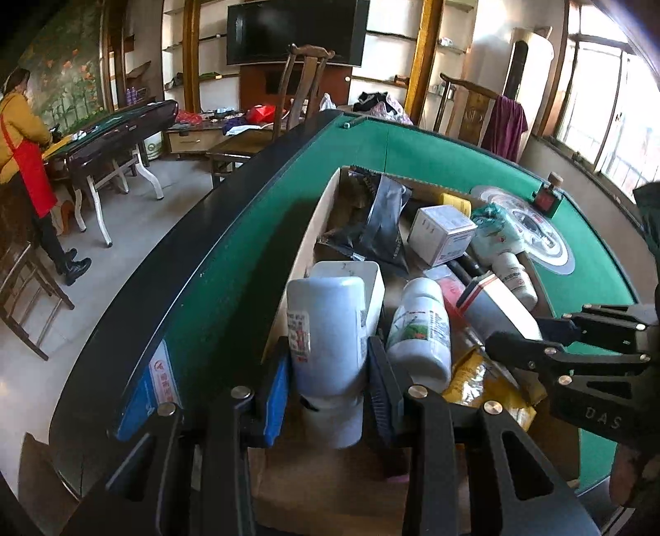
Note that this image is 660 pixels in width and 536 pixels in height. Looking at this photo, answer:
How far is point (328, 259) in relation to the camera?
0.189m

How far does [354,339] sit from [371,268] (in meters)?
0.063

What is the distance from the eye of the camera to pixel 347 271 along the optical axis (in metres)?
0.150

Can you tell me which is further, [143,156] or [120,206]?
[143,156]

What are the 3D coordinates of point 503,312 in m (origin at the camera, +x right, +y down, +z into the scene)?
(0.101, 0.020, 0.121)

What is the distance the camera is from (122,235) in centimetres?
125.6

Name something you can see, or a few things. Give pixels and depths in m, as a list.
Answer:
- pale bottle (328, 326): 0.092 m

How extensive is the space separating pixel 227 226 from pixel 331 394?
0.185 meters

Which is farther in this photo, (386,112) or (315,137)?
(386,112)

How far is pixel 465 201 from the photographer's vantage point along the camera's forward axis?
23.2 cm

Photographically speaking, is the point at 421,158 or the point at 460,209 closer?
the point at 460,209

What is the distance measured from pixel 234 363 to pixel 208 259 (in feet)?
0.310

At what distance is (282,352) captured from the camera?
0.337 ft

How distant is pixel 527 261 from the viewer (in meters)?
0.191

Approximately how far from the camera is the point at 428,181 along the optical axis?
35.2 centimetres

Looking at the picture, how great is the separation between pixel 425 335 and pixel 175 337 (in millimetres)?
157

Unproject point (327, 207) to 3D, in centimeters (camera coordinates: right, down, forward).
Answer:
(-0.2, -6.4, 22.4)

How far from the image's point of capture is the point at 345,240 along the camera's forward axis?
187 millimetres
